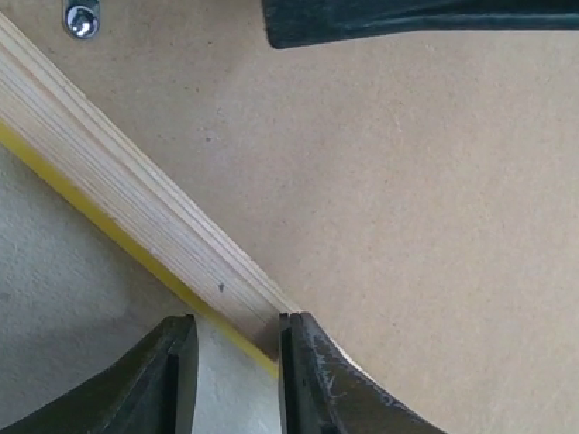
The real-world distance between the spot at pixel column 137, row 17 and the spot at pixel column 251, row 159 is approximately 4.3 centimetres.
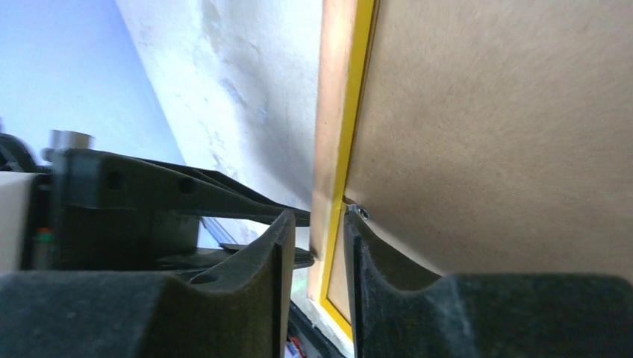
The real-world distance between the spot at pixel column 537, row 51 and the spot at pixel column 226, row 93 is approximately 21.7 centimetres.
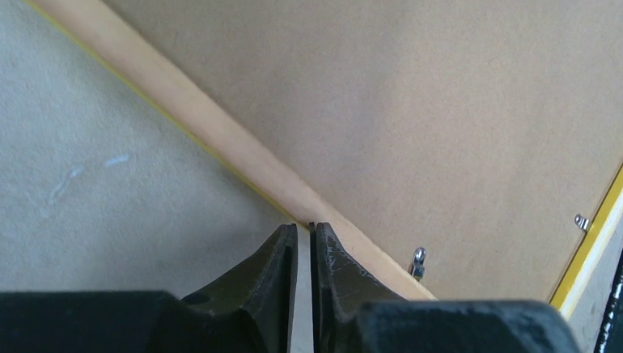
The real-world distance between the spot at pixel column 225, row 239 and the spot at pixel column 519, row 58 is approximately 21.1 centimetres.
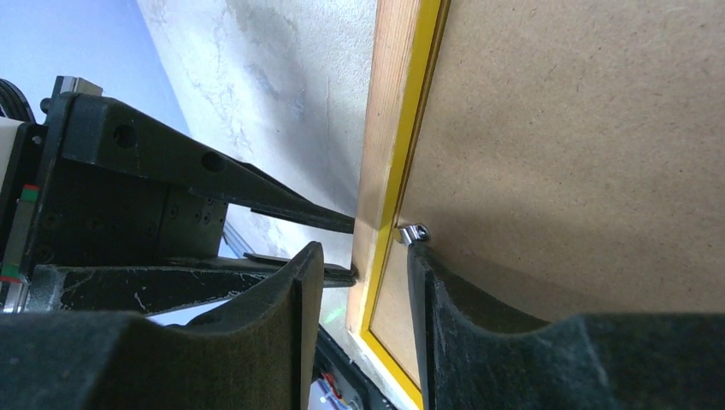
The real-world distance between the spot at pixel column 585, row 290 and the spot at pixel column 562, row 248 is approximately 1.3 centimetres.
